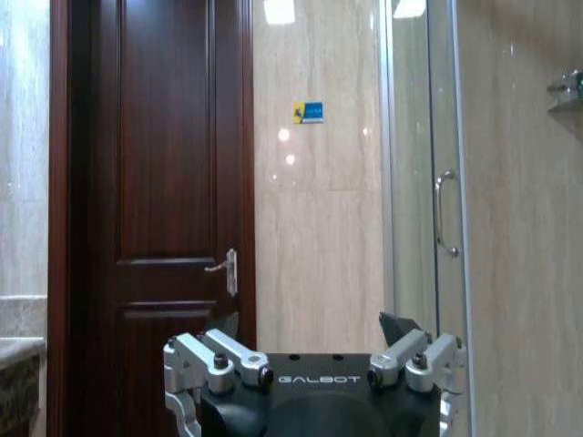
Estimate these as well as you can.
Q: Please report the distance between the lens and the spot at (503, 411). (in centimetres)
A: 109
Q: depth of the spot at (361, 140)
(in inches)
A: 45
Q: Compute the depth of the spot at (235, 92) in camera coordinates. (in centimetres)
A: 126
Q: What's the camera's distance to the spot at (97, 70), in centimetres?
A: 127
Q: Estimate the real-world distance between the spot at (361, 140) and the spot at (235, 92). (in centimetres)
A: 56
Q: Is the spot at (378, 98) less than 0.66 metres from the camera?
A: no
